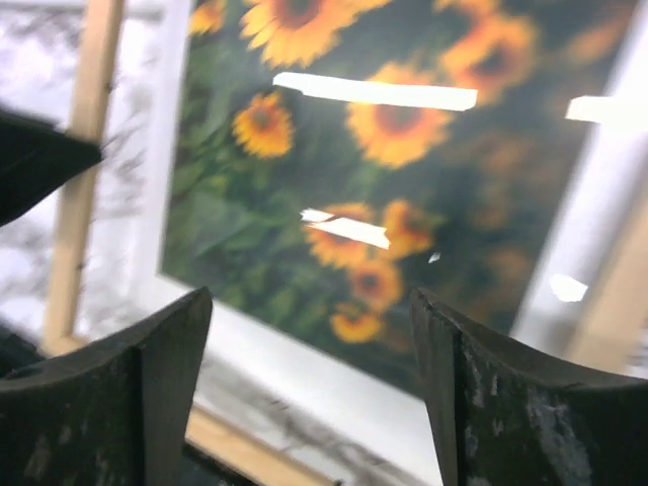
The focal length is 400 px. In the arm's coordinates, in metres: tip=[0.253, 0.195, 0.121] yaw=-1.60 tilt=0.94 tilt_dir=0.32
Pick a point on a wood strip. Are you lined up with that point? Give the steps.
Wood strip: at (99, 35)
Going straight down, the gripper lands at: (385, 277)
Gap right in the image ≈ -0.162 m
Gap up in the image ≈ 0.151 m
Image right, in the arm's axes = (cos(yaw), sin(yaw)) = (cos(-1.60), sin(-1.60)) = (-0.029, -1.000)
Image up, in the arm's axes = (-sin(yaw), cos(yaw)) = (1.000, -0.029)
Move = gap right × image right + gap up × image up = -0.162 × (-0.029, -1.000) + 0.151 × (1.000, -0.029) = (0.156, 0.158) m
New position = tip + move = (0.253, 0.195) + (0.156, 0.158) = (0.409, 0.353) m
Length of the move = √(0.156² + 0.158²) = 0.222 m
Lined up (within 0.02 m)? 0.222 ≥ 0.02, so no
